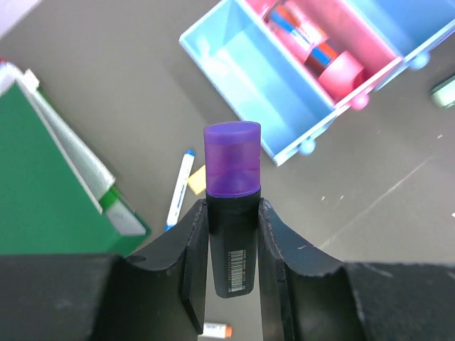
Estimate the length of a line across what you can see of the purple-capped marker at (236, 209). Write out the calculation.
True size: about 2.3 cm
Opposite edges: (208, 209), (257, 209)
Apparent size = 257 - 208 = 49 px
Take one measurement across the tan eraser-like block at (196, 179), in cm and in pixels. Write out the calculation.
True size: about 2.8 cm
Opposite edges: (196, 170), (196, 194)
Apparent size = 194 - 170 = 24 px
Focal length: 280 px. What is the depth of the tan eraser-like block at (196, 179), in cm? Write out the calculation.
Depth = focal length * true size / apparent size = 280 * 2.8 / 24 = 32.7 cm
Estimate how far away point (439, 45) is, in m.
0.323
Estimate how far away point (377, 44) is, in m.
0.265
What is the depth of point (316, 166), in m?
0.329
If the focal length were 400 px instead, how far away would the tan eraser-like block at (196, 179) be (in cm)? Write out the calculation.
Depth = focal length * true size / apparent size = 400 * 2.8 / 24 = 46.7 cm
